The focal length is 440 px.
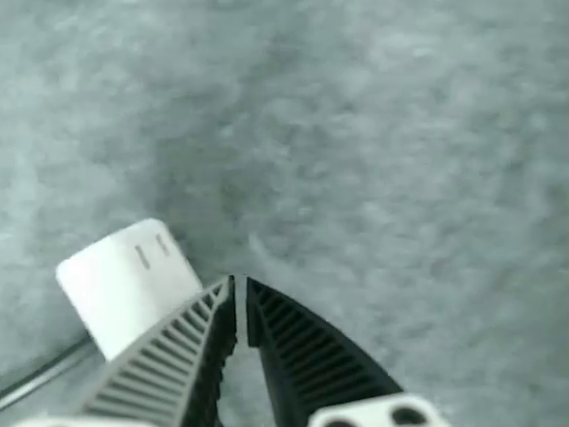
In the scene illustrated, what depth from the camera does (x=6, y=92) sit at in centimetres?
12.9

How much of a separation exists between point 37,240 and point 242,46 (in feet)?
0.286

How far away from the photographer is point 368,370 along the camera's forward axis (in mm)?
88

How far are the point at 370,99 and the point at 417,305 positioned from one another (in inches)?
2.83

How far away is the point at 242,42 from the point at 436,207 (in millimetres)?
85

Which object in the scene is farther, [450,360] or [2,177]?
[450,360]

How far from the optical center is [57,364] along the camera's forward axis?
134 mm

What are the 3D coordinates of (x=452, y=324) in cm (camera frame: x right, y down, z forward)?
(5.8, 3.9, 15.3)

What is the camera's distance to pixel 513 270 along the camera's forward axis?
15.6 cm

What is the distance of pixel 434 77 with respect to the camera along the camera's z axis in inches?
5.89

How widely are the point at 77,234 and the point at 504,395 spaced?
155mm

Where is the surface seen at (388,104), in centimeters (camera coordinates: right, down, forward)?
(3.5, -3.7, 14.7)

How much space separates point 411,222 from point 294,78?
0.204 feet

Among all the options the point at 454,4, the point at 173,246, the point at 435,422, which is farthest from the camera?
the point at 454,4

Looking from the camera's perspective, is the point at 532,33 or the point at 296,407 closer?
the point at 296,407

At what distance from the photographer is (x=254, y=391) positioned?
14.3cm

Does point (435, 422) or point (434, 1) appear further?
point (434, 1)

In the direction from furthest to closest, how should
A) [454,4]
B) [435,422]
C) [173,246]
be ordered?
[454,4] > [173,246] > [435,422]

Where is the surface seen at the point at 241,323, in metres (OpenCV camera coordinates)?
(-0.014, 0.036, 0.141)

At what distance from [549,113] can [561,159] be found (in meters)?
0.017

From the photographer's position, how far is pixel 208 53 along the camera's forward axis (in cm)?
13.8

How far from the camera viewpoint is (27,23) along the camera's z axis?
0.130 m

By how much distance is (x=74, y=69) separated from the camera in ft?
0.434
